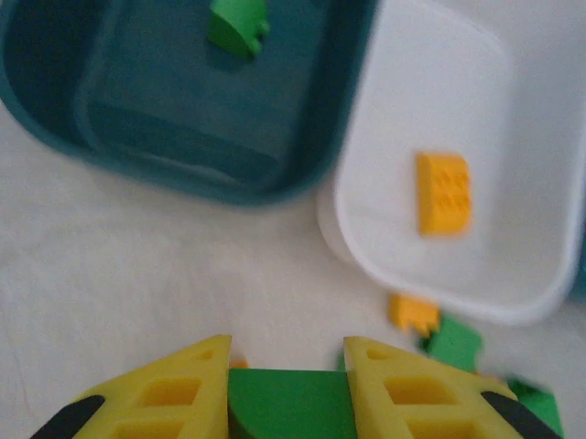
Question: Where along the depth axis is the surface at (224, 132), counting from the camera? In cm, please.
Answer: 23.6 cm

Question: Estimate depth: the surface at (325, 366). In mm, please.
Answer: 241 mm

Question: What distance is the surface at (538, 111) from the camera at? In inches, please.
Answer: 11.2 in

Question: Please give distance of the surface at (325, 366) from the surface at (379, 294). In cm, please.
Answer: 6.2 cm

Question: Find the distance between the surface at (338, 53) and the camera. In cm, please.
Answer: 23.3 cm

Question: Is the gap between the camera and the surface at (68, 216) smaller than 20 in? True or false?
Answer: true

